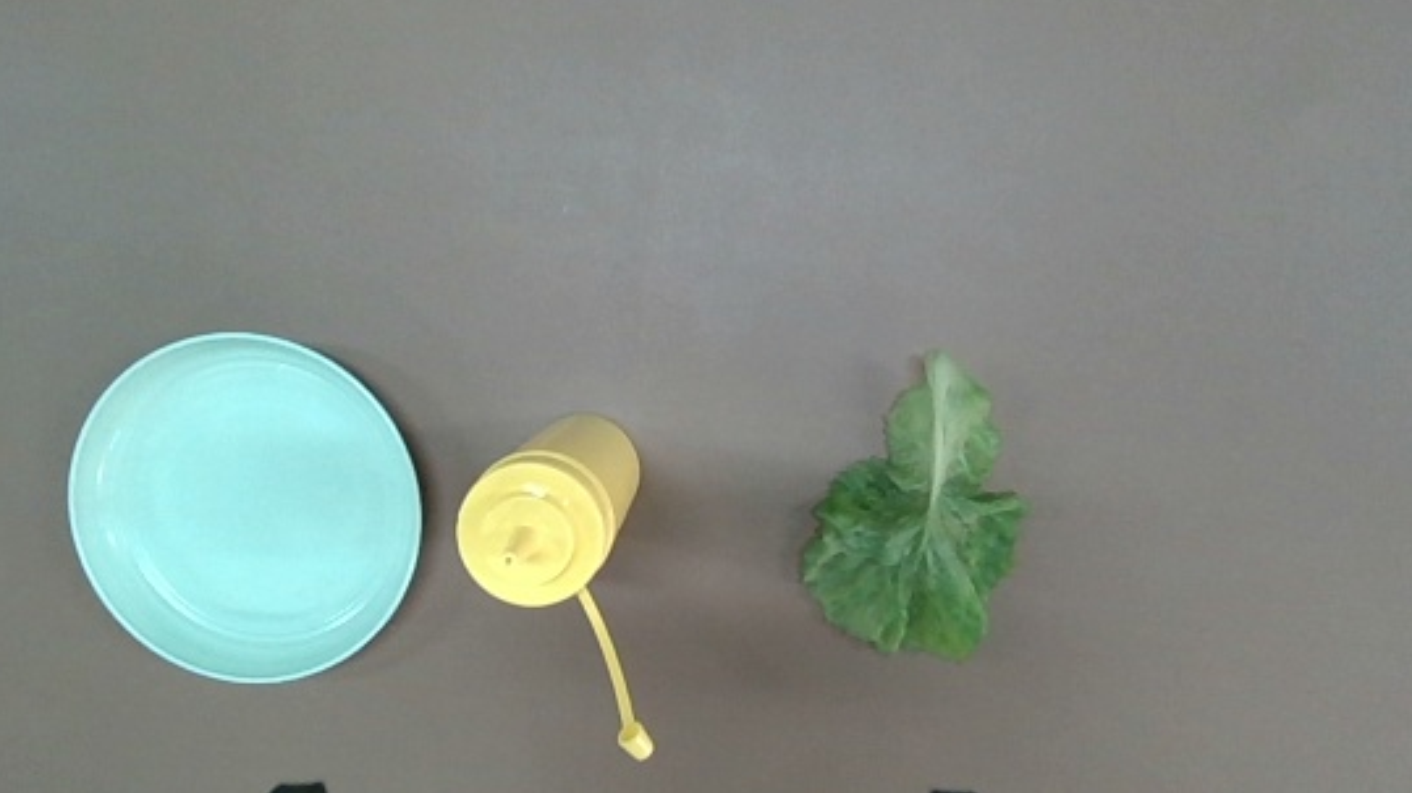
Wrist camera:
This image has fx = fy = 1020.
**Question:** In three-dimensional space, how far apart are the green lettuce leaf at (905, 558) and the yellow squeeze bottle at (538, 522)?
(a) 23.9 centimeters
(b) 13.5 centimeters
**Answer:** a

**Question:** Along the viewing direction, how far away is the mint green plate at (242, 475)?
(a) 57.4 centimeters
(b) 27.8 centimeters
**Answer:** a

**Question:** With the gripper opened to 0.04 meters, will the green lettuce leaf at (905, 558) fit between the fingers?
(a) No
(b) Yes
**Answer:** a

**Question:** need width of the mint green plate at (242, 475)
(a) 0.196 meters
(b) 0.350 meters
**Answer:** a

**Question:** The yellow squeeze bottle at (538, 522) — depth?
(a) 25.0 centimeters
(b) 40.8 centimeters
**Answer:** b

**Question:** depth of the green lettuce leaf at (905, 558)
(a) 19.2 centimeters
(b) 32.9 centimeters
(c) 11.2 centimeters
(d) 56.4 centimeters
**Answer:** d

